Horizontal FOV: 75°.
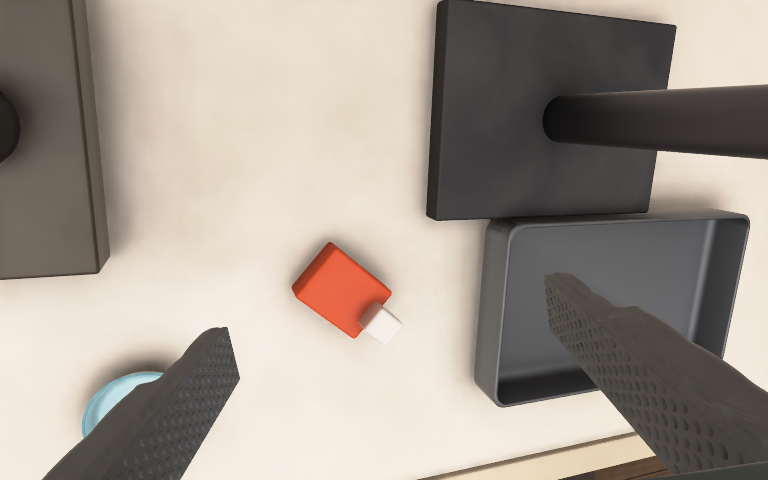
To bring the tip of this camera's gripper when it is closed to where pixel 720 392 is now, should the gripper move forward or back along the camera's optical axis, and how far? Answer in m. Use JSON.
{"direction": "back", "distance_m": 0.101}

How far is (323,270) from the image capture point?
27.1 cm

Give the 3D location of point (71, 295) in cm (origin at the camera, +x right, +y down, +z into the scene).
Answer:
(-15.5, 2.8, 24.9)

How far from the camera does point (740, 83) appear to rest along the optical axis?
362 mm

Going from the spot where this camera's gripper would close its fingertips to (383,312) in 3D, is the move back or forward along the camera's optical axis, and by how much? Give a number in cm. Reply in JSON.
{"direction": "forward", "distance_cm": 6.8}

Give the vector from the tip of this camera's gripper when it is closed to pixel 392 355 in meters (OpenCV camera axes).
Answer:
(0.004, 0.037, 0.113)

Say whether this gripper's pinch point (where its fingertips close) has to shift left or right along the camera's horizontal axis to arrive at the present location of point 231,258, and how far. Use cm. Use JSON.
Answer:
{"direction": "left", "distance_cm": 8.4}

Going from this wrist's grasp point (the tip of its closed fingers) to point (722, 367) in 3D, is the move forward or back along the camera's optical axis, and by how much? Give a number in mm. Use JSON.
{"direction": "back", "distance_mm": 92}

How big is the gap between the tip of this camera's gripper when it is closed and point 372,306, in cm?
7.6

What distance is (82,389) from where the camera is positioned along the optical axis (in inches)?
10.28

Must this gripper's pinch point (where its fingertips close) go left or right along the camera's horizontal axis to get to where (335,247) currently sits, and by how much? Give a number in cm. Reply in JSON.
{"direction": "left", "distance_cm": 2.8}

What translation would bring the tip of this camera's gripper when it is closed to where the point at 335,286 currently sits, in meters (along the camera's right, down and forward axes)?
(-0.028, -0.011, 0.070)

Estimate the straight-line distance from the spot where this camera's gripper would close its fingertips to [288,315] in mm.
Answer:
102

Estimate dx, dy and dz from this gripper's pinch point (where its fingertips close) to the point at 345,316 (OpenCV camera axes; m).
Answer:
(-0.023, 0.007, 0.076)

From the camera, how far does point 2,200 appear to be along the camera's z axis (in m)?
0.20

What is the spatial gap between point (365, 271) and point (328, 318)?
0.03 metres

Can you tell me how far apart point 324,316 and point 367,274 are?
3.3 centimetres

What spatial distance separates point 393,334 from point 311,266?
0.194ft

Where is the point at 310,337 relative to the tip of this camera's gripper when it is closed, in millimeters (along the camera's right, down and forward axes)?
(-45, 22, 92)

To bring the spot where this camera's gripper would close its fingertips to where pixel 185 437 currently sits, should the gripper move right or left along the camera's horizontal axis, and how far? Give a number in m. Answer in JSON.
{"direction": "left", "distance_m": 0.063}
